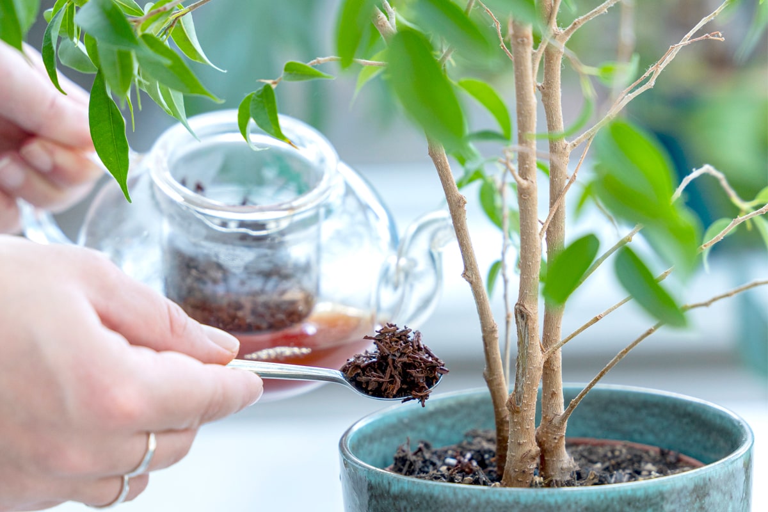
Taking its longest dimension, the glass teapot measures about twenty-two centimetres.
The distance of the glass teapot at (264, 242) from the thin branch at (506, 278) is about fourteen centimetres.
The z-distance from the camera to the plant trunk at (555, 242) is forty-four centimetres.
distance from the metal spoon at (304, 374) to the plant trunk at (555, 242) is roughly twelve centimetres
